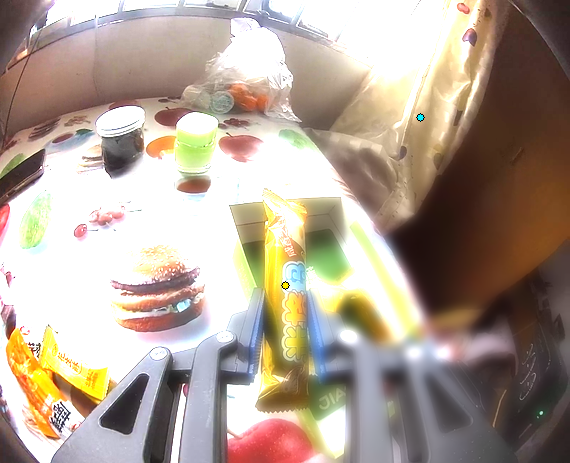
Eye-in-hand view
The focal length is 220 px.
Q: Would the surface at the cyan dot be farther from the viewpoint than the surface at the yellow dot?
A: Yes
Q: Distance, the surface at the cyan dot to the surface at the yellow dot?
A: 0.615 m
